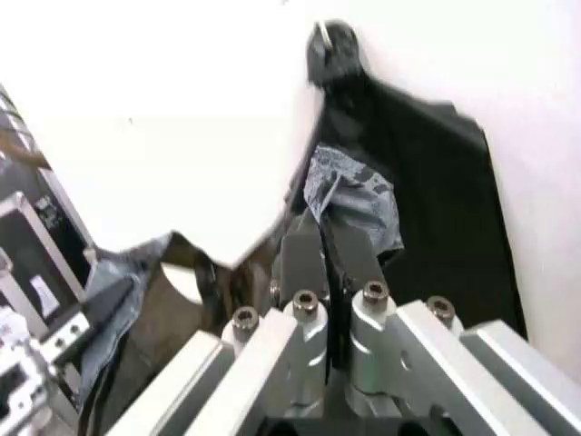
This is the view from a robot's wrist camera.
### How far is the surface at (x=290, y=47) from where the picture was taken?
I'd estimate 443 mm.

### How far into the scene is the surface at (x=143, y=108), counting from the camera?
Depth: 585 mm.

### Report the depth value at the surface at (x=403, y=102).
About 379 mm.

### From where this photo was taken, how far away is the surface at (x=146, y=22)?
About 512 mm.

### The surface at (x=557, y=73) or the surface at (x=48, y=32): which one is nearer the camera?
It looks like the surface at (x=557, y=73) is nearer.

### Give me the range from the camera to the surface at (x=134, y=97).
Maybe 583 mm.

